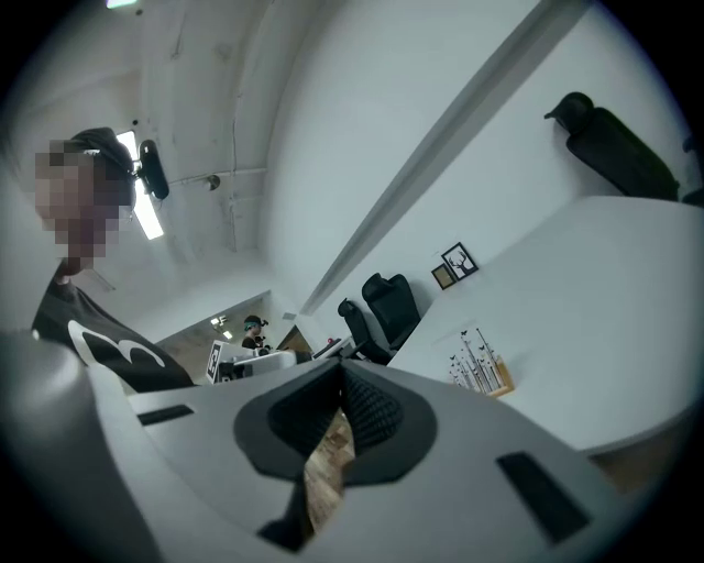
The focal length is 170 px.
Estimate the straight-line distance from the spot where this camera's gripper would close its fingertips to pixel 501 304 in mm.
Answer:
579

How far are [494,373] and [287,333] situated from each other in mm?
4121

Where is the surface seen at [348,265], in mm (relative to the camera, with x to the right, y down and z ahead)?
(-21, -146, 1587)

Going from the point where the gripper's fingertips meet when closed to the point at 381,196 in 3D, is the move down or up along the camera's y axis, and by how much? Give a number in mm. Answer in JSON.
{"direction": "up", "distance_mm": 563}

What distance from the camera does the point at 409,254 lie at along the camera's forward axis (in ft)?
3.633

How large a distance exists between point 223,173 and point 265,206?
686mm

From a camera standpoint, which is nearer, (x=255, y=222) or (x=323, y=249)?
(x=323, y=249)

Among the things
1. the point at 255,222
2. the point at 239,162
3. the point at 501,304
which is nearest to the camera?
the point at 501,304

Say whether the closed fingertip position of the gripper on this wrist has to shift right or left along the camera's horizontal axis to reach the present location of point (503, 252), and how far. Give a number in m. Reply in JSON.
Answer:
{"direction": "right", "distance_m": 0.825}

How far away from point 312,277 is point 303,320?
3.818 feet

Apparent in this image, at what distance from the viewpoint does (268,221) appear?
209.4 cm

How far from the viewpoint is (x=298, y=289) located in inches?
89.16

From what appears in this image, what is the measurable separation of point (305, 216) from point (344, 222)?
1.702 feet

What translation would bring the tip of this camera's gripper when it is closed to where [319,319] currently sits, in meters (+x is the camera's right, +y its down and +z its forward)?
(-0.471, 0.549, 2.410)

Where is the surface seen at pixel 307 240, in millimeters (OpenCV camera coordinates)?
(-435, -411, 1629)

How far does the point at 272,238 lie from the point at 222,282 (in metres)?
1.154

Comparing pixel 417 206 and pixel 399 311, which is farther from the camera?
pixel 399 311

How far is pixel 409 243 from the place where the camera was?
1.073 m

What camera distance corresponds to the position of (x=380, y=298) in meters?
1.339

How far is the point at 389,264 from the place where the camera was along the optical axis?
1251 mm

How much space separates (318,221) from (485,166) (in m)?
1.258

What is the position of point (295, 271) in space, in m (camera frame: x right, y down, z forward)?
(-0.715, -0.126, 2.097)

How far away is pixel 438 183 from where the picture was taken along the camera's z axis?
0.799 metres

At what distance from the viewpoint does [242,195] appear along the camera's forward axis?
1749 mm

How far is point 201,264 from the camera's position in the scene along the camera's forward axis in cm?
222.9

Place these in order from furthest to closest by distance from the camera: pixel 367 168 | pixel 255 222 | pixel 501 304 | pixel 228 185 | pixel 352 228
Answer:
1. pixel 255 222
2. pixel 228 185
3. pixel 352 228
4. pixel 367 168
5. pixel 501 304

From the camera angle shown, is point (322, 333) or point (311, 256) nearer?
point (311, 256)
